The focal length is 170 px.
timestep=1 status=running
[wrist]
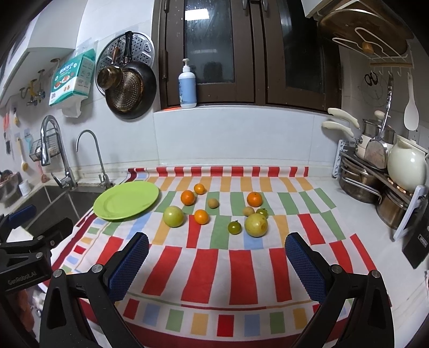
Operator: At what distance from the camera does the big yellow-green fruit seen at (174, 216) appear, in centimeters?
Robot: 35.2 cm
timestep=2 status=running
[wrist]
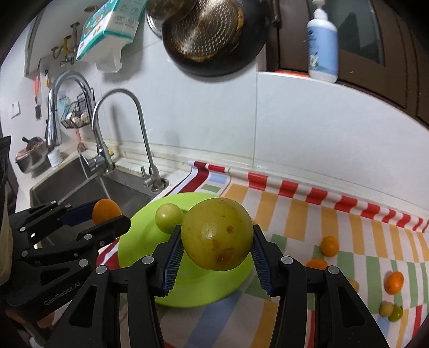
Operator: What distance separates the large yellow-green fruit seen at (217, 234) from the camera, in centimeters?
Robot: 8.5 cm
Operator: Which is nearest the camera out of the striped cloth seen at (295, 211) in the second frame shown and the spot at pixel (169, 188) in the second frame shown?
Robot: the striped cloth seen at (295, 211) in the second frame shown
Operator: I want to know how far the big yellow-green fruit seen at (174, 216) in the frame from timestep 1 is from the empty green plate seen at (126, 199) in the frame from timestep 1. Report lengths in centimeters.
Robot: 21.5 cm
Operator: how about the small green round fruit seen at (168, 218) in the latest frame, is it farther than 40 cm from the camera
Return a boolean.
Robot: false
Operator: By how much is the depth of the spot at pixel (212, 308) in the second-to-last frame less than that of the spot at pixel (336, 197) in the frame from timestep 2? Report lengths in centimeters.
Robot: 7.7 cm
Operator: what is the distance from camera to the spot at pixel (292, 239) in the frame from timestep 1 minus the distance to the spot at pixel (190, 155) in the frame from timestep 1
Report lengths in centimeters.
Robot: -49.9 cm
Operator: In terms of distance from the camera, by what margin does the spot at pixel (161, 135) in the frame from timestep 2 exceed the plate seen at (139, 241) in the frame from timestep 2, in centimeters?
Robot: 19.6 cm
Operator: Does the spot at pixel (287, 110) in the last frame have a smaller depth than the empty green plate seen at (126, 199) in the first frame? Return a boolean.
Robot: true
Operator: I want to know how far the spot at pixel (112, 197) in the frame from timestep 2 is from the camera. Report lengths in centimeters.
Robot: 38.7 cm
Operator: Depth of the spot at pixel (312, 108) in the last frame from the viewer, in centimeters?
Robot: 23.6 cm
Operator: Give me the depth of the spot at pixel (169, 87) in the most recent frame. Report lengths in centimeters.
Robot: 33.6 cm
